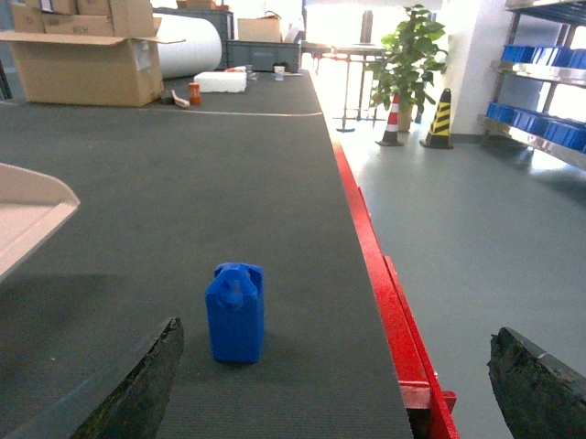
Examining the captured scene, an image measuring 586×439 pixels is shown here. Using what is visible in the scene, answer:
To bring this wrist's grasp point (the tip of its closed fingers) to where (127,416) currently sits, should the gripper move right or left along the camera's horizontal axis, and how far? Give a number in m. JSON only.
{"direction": "left", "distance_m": 0.043}

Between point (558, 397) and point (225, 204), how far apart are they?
0.666 metres

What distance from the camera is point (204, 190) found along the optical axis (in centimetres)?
76.0

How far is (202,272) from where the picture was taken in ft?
1.638

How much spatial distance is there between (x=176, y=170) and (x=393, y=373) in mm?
691

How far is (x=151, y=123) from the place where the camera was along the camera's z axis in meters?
1.256

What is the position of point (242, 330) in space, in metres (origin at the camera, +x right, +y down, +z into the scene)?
(-0.052, 0.094, 0.333)

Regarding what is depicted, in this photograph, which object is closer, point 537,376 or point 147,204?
point 537,376

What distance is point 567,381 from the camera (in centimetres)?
7.5

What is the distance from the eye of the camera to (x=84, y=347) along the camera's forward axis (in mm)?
373

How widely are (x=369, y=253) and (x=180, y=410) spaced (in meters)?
0.341

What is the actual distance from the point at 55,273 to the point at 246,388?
0.325 meters

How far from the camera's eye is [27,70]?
4.708ft

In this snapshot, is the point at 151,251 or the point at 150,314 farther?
the point at 151,251

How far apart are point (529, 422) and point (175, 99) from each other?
1.687 metres

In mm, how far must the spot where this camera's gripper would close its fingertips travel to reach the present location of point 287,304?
348

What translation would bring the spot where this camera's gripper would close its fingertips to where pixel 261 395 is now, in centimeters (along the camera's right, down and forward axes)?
(-4.3, 13.0, 22.9)

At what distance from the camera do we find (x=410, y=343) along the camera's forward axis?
39.4 cm

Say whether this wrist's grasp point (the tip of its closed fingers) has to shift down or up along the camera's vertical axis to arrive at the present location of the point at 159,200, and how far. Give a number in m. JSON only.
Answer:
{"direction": "up", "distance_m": 0.074}

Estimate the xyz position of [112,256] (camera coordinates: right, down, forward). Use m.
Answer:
(-0.269, 0.043, 0.526)

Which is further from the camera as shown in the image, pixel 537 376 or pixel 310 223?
pixel 310 223

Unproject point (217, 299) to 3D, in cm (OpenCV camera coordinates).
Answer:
(-7.1, 6.3, 32.1)

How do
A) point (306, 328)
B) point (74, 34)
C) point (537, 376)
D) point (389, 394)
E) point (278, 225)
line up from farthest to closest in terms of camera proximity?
point (74, 34) > point (278, 225) > point (306, 328) > point (389, 394) > point (537, 376)

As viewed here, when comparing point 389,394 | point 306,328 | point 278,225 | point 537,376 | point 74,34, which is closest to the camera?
point 537,376

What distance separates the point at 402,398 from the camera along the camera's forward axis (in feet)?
1.089

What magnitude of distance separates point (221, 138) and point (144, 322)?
80.7 centimetres

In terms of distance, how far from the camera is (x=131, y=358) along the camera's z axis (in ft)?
0.260
